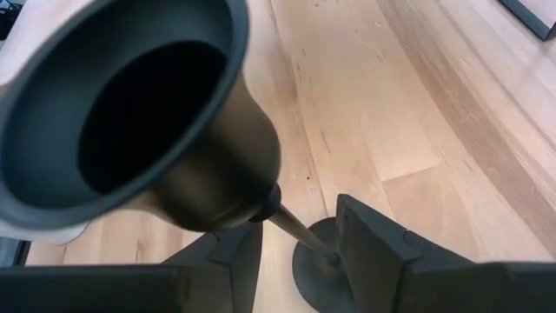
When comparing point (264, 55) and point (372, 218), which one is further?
point (264, 55)

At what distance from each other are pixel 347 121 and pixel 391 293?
202mm

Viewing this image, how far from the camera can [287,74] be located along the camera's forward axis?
30.7 centimetres

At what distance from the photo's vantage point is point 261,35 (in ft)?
1.15

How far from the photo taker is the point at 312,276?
0.656 feet

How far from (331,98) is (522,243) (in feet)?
0.59

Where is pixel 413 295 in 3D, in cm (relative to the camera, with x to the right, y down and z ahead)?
(2.9, 2.9, 6.0)

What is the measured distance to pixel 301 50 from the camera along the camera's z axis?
0.32 metres

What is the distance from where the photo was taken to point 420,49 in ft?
0.87

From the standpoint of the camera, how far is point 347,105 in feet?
0.86

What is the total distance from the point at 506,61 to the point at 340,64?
137 millimetres

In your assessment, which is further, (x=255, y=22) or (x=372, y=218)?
(x=255, y=22)

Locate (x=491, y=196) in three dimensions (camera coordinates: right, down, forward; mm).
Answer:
(146, 26, 190)

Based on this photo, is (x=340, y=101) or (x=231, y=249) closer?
(x=231, y=249)

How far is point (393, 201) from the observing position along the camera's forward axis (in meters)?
0.21

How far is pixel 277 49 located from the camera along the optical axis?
33.0 cm

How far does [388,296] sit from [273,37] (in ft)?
1.08

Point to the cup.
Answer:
(131, 114)
